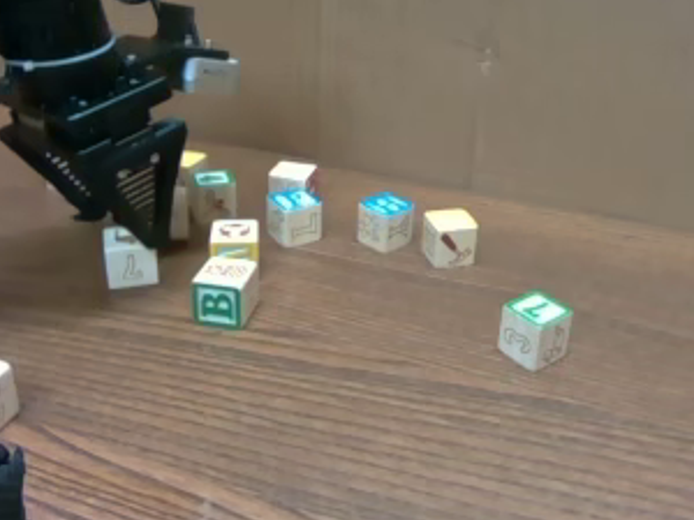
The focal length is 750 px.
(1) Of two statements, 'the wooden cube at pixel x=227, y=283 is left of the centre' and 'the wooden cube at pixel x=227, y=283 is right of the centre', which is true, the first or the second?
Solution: The first.
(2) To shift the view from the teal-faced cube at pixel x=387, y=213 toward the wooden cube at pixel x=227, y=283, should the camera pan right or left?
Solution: Left.
